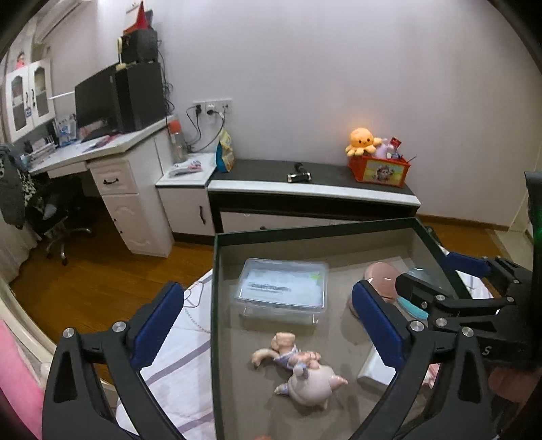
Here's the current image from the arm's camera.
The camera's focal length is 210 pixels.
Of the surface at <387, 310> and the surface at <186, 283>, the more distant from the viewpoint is the surface at <186, 283>.
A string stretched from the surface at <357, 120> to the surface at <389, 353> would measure 128.7 centimetres.
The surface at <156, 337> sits 7.1 centimetres from the camera.
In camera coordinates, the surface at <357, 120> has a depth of 104.8 centimetres.
